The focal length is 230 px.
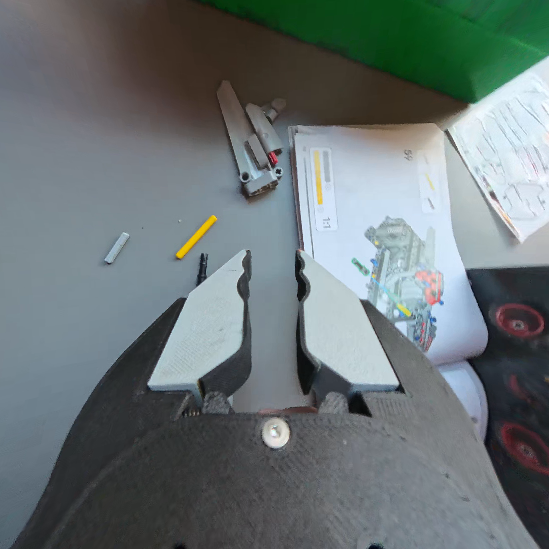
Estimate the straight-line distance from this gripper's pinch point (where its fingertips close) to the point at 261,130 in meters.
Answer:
0.093

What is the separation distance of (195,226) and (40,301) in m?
0.113

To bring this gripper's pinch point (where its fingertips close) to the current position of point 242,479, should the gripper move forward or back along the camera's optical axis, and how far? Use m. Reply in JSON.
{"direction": "back", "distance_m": 0.110}

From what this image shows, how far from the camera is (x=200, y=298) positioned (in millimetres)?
94

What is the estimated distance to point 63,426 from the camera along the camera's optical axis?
0.505 ft

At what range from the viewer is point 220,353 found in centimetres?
7.1

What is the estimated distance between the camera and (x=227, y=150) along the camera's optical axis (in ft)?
0.562

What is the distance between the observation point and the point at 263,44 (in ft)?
0.576

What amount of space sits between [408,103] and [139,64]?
0.684 ft

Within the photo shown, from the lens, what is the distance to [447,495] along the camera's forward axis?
41mm

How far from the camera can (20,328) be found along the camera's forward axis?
152 millimetres

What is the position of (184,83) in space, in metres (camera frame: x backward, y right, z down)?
(-0.168, -0.065, -0.139)

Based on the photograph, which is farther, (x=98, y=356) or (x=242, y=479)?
(x=98, y=356)

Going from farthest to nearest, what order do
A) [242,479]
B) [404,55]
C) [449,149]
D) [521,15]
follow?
[449,149] → [404,55] → [521,15] → [242,479]

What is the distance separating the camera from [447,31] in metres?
0.147

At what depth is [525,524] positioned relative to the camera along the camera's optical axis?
0.157 metres

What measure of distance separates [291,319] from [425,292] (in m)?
0.102

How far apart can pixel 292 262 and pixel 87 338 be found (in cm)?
15.2

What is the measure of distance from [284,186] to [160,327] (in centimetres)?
13.8

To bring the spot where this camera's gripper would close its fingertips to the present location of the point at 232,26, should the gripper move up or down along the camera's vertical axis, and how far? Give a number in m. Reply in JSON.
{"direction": "up", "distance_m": 0.172}

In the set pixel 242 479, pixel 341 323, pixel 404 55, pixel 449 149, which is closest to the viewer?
pixel 242 479

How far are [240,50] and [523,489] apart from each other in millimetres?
369

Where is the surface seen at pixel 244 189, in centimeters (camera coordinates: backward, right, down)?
(-17.3, -2.2, -6.4)

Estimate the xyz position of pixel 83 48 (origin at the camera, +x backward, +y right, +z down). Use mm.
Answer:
(-160, -133, -157)

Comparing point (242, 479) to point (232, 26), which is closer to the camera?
point (242, 479)

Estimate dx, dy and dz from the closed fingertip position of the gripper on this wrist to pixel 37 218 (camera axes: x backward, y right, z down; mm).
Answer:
(-2, -159, -24)

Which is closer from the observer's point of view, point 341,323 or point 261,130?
point 341,323
